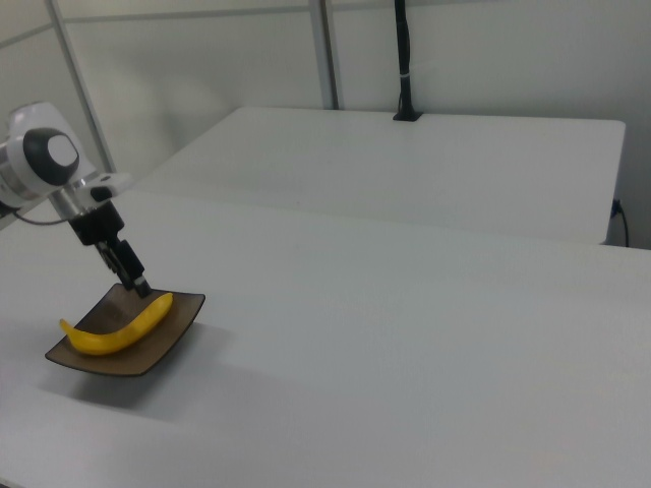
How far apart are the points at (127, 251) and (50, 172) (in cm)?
17.8
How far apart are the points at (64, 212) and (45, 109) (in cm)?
16.2
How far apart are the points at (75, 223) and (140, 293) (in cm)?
15.3
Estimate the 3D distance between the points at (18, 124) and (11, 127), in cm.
1.2
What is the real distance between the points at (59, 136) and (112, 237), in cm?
18.2
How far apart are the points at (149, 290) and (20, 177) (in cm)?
27.2
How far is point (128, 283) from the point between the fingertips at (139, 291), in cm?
4.5
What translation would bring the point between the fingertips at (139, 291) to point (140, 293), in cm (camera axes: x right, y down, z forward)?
1.6, 0.0, -4.8
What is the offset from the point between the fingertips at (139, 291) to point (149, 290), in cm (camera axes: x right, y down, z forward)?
3.0, -0.5, -4.8
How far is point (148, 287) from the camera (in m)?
1.026
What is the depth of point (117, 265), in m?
1.016
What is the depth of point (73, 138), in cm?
97.6
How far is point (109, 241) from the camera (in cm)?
100.6
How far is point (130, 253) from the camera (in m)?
0.993
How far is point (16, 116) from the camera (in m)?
0.919
